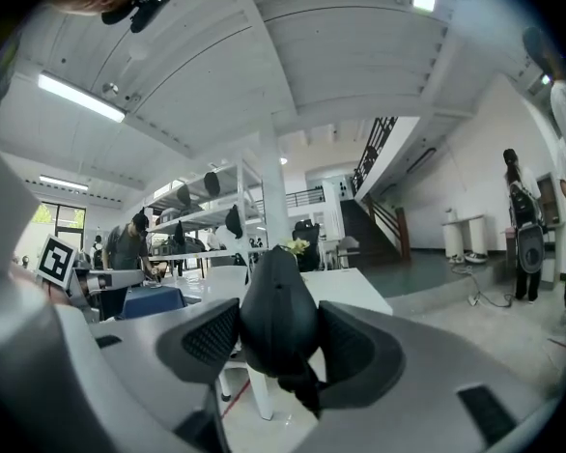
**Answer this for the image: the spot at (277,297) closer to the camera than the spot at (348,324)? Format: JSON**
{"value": false}

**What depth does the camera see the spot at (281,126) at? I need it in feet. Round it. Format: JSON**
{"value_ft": 6}

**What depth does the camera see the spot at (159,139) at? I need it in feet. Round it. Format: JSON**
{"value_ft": 5}

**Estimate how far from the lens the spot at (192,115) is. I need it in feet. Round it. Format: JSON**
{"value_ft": 5}

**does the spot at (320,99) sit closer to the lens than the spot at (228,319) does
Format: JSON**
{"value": false}

